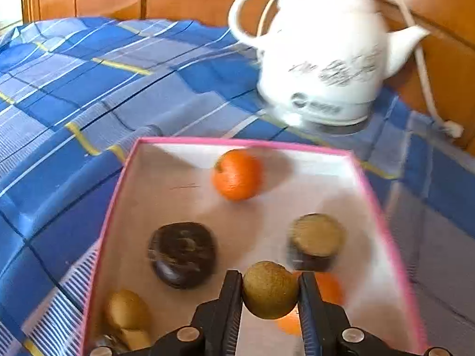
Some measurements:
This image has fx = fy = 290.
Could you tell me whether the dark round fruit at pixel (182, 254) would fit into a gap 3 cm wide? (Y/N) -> N
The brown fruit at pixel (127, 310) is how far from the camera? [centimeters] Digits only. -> 13
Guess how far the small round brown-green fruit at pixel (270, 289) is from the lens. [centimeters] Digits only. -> 10
